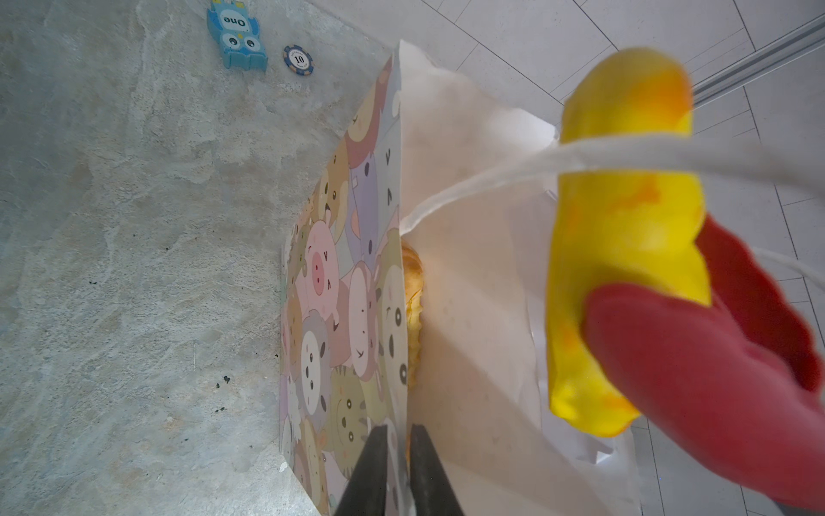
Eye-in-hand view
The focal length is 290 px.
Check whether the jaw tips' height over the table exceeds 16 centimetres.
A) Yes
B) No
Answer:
A
